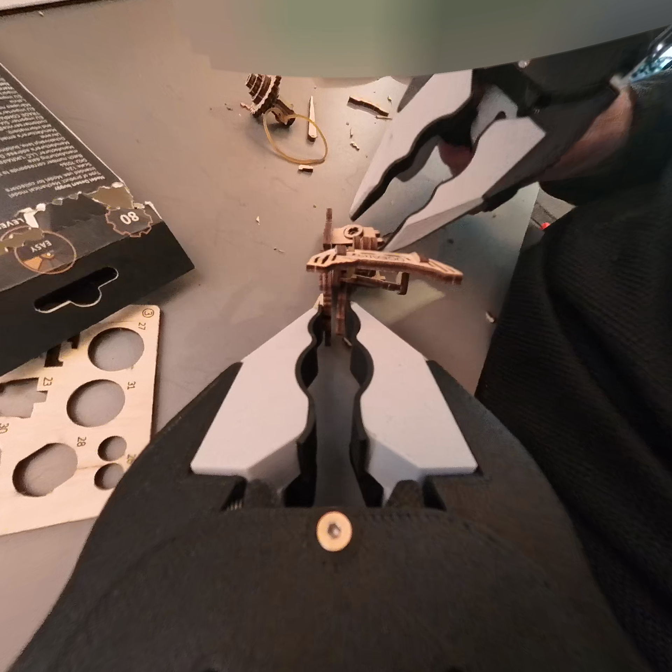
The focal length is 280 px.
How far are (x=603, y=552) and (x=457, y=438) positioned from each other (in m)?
0.13

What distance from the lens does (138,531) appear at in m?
0.05

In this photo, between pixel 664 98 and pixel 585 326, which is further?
pixel 664 98

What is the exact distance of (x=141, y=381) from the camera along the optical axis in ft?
0.42

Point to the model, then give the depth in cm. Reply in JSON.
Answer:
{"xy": [367, 265], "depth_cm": 11.4}

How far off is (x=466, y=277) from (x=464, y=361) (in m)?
0.08

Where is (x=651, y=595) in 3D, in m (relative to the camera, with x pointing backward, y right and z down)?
(-0.111, 0.125, 0.103)

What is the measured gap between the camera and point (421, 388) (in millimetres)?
84

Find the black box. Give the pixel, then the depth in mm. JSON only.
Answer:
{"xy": [65, 182], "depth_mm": 125}

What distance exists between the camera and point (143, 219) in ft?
0.44

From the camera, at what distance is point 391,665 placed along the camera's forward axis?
1.44 inches

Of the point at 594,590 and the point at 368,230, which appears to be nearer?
the point at 594,590

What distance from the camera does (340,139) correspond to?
0.25 meters

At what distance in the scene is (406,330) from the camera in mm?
195

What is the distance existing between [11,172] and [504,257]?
32.9 cm

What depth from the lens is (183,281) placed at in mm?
155

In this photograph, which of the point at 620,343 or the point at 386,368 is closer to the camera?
the point at 386,368

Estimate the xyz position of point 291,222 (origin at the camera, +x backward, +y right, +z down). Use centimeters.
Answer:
(-19.5, -3.1, -7.9)

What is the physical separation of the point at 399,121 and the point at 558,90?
7.8 centimetres

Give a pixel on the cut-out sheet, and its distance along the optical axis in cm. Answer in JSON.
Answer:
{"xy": [72, 411], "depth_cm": 11.9}

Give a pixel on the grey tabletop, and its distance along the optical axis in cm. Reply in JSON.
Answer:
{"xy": [203, 189], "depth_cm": 18.1}
